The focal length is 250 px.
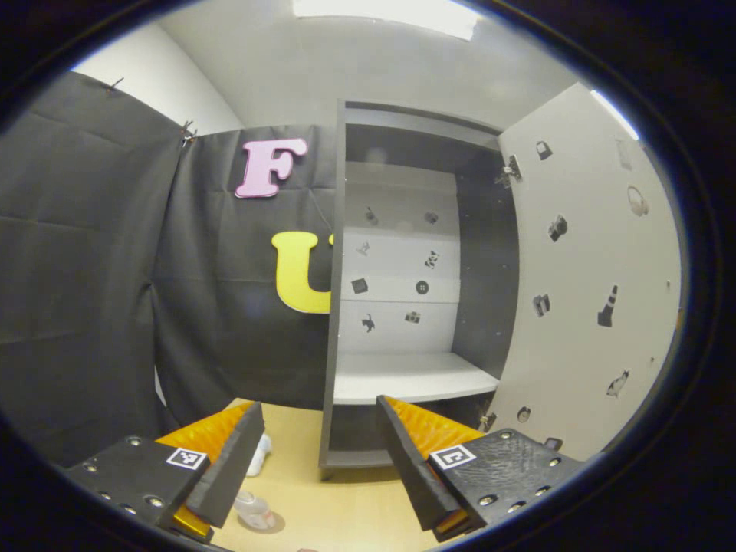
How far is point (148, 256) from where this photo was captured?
2.228 feet

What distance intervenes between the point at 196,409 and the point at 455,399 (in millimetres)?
1016

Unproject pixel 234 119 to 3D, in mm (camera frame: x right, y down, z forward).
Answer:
(-1333, -1989, 1851)

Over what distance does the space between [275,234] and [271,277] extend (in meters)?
0.18

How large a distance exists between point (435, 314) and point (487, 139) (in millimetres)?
575

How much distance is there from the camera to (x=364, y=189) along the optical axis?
27.29 inches

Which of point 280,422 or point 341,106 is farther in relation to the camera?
point 280,422

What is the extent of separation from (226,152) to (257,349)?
3.215 ft

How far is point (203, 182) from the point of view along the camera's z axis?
31.40 inches

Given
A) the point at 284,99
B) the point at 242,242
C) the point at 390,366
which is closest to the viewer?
the point at 390,366

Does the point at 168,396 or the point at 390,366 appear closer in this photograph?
the point at 390,366

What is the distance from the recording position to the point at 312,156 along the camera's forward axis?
3.032 feet

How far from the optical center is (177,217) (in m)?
0.76

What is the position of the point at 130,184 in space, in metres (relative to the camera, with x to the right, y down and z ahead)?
(-0.897, -0.431, 0.548)

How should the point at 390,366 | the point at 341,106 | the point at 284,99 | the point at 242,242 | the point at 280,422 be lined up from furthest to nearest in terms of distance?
the point at 284,99 > the point at 242,242 > the point at 280,422 > the point at 390,366 > the point at 341,106

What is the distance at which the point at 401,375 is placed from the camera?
0.52m

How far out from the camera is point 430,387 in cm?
45.8

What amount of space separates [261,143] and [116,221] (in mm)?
739

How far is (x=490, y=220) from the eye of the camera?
0.56m

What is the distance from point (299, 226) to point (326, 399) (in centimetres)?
68.5

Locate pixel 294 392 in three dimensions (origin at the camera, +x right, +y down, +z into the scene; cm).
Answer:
(-25.6, 50.2, 79.8)

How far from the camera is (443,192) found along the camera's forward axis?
73.2cm

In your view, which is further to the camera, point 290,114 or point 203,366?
point 290,114
